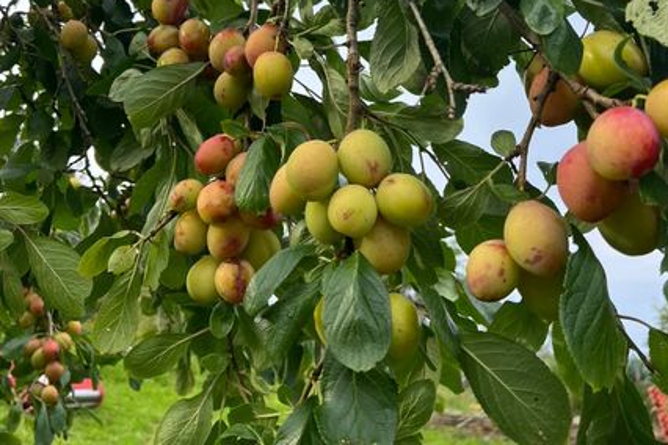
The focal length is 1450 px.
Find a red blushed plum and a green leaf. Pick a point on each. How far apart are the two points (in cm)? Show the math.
Red blushed plum: at (623, 144), depth ≈ 74.0 cm
Green leaf: at (591, 320), depth ≈ 78.5 cm
Offset in the image plane ≈ 9.8 cm
Depth offset = 78.5 - 74.0 = 4.5 cm
Straight-line distance = √(offset in the image plane² + depth offset²) = √(9.8² + 4.5²) = 10.8 cm
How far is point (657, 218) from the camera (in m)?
0.811
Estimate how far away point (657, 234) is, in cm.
81.2
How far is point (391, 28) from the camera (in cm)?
99.1
